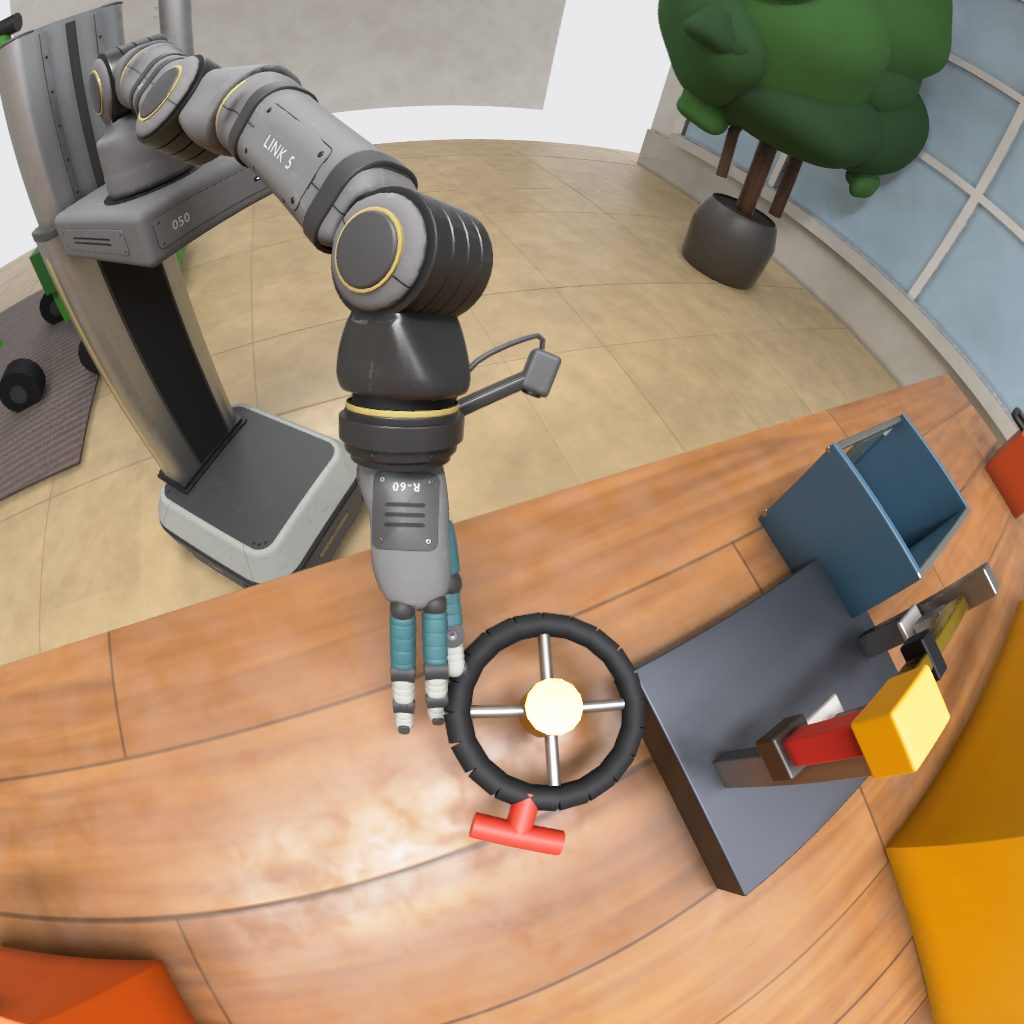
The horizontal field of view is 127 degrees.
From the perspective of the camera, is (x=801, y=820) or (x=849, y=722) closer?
(x=849, y=722)

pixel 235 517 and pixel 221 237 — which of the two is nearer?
pixel 235 517

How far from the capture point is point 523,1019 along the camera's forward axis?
0.603ft

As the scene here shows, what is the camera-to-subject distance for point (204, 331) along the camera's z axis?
1.556 metres

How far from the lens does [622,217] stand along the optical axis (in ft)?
8.750

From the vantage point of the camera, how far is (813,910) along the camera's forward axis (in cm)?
23.4

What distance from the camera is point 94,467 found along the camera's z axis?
3.806 feet

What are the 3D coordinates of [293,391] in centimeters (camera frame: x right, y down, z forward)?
(-75.4, -41.6, 144.0)

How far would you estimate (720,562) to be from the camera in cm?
40.3

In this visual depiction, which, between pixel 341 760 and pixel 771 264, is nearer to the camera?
pixel 341 760

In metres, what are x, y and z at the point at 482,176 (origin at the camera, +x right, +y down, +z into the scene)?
(-0.215, -2.446, 2.760)

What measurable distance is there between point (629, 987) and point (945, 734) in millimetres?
451

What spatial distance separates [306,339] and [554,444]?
3.410ft

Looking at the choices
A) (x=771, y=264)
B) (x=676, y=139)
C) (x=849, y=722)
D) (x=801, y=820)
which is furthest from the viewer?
(x=676, y=139)

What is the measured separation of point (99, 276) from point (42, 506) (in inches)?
47.34

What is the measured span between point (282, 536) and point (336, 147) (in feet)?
2.882

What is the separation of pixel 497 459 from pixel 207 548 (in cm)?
86.3

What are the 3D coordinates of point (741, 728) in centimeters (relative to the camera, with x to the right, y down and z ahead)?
(16.8, 15.8, 28.4)

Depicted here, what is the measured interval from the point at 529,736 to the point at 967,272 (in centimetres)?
337.6

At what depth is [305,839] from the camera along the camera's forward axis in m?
0.239

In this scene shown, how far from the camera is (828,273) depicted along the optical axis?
98.53 inches

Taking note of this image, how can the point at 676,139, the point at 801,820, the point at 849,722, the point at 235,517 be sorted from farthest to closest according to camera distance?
1. the point at 676,139
2. the point at 235,517
3. the point at 801,820
4. the point at 849,722

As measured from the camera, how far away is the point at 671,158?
3.305 m
